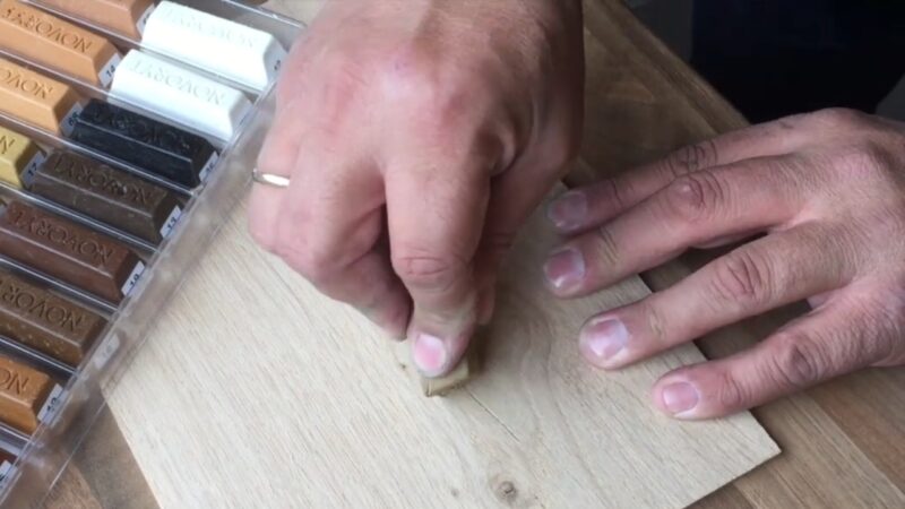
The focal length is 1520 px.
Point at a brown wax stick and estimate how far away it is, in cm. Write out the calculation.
Pixel: (108, 195)
Opposite edges: (37, 169), (175, 222)
Apparent size = sqrt((175 - 37)**2 + (222 - 169)**2) = 148 px
Real size ~ 4.0 cm
Distance from the camera = focal length * real size / apparent size = 1520 * 4.0 / 148 = 41.1 cm
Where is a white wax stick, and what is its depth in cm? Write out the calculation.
Pixel: (179, 94)
Opposite edges: (117, 70), (242, 118)
Apparent size = sqrt((242 - 117)**2 + (118 - 70)**2) = 134 px
Real size ~ 3.8 cm
Distance from the camera = focal length * real size / apparent size = 1520 * 3.8 / 134 = 43.1 cm
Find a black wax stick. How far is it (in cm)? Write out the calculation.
Pixel: (145, 143)
Opposite edges: (77, 119), (212, 167)
Apparent size = sqrt((212 - 77)**2 + (167 - 119)**2) = 143 px
Real size ~ 3.9 cm
Distance from the camera = focal length * real size / apparent size = 1520 * 3.9 / 143 = 41.5 cm
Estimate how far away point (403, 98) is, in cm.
32.6
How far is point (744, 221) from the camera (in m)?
0.384
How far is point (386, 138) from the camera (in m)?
0.326
